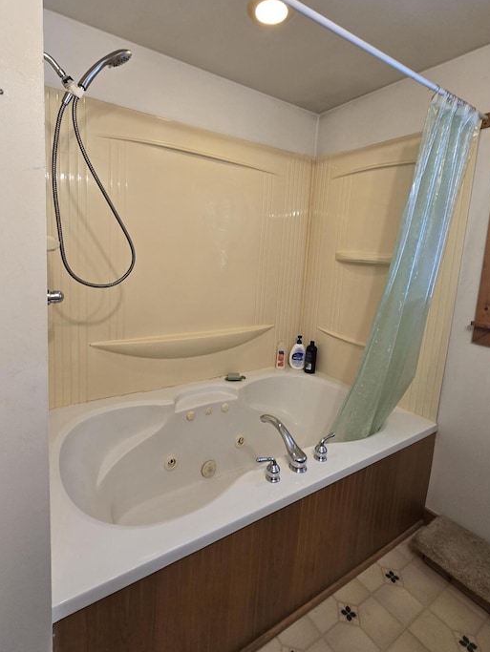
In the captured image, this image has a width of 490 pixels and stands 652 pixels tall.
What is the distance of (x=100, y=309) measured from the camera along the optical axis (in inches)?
59.4

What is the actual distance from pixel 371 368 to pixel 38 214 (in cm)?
137

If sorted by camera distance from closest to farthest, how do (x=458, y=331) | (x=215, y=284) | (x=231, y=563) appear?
1. (x=231, y=563)
2. (x=458, y=331)
3. (x=215, y=284)

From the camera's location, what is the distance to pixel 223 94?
1.62 m

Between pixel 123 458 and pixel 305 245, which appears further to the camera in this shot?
pixel 305 245

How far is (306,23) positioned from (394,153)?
0.77 meters

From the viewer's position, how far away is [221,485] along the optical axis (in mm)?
1754

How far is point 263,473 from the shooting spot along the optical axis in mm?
1184

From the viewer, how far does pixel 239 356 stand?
204 cm

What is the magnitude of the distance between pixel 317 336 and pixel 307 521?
1.16 meters

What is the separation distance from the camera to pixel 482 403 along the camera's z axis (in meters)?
1.51

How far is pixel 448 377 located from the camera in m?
1.61

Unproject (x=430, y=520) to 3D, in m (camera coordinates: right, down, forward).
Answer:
(0.89, 0.92, 1.75)

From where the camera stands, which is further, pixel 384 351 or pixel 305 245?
pixel 305 245

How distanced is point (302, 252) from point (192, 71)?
3.88ft

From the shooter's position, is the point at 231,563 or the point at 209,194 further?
the point at 209,194

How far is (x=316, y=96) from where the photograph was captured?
5.80ft

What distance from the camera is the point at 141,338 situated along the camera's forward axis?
1653 millimetres

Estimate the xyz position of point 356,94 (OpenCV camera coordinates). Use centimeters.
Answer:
(61, -128, 175)

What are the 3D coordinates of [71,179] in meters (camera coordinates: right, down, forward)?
(-0.73, -0.62, 1.30)

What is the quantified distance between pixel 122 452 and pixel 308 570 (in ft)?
2.82

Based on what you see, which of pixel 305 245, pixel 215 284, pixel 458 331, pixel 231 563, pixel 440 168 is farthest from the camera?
pixel 305 245

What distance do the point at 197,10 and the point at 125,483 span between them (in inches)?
76.3
